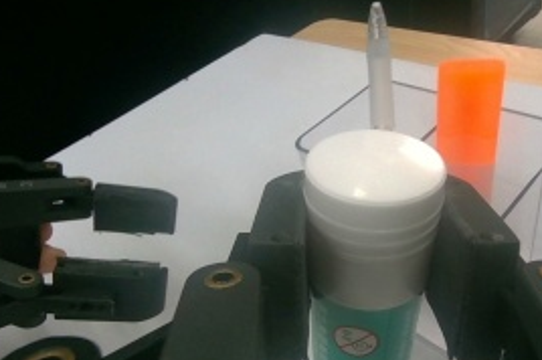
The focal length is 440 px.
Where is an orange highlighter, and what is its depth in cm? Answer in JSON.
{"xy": [468, 75], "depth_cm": 16.0}
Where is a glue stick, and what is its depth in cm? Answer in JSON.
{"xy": [373, 170], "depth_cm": 8.6}
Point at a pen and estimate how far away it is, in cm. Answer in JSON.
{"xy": [377, 29], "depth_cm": 19.7}
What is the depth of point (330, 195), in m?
0.082
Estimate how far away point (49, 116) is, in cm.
71.7
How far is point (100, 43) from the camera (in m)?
0.734
